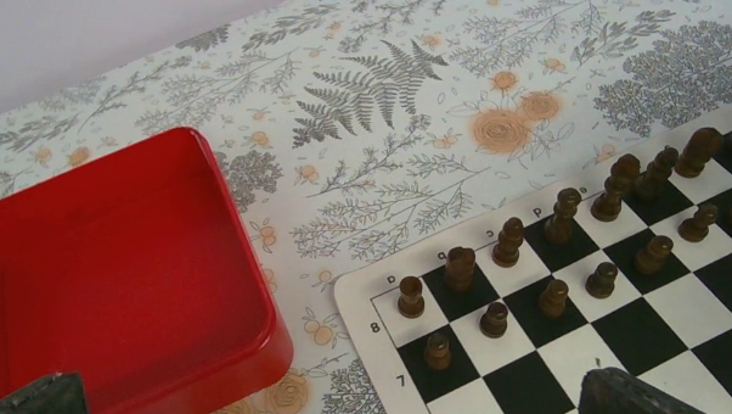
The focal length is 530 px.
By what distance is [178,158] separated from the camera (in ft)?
1.266

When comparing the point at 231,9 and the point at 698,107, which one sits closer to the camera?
the point at 698,107

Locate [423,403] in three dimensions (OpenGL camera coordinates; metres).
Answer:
(0.032, -0.113, -0.306)

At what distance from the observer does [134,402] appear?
26.2cm

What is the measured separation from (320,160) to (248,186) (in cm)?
6.0

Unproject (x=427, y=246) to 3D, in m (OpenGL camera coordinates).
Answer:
(0.041, -0.027, -0.365)

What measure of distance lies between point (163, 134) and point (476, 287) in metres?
0.239

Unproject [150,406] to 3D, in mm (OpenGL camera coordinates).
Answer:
(-114, -105, -266)

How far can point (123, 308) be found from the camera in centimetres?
35.1

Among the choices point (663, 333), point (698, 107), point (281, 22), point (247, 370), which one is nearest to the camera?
point (247, 370)

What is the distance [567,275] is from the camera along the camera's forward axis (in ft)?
1.132

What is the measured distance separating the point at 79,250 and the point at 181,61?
0.217m

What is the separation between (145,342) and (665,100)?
16.57 inches

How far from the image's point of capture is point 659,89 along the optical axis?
0.430 metres

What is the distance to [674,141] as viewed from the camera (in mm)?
400

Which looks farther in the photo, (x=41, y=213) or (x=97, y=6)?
(x=97, y=6)

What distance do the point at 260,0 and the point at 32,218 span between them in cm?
31.7

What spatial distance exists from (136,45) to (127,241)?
0.783 feet

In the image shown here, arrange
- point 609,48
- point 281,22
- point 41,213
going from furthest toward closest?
1. point 281,22
2. point 609,48
3. point 41,213

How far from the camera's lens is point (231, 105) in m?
0.462

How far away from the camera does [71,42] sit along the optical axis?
482mm

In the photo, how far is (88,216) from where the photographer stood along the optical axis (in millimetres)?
389

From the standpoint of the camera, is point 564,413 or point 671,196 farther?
point 671,196
